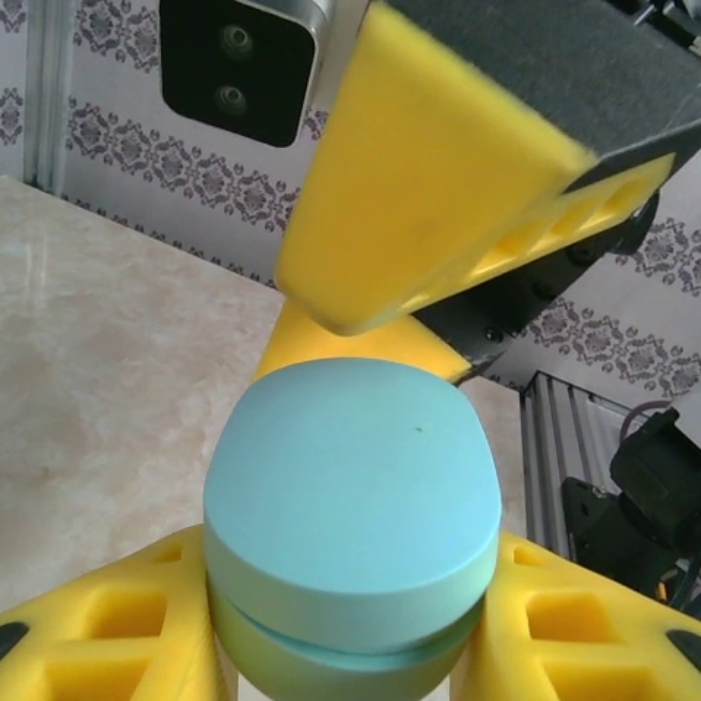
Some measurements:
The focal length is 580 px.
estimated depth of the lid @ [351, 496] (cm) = 7
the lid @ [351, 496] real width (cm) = 4
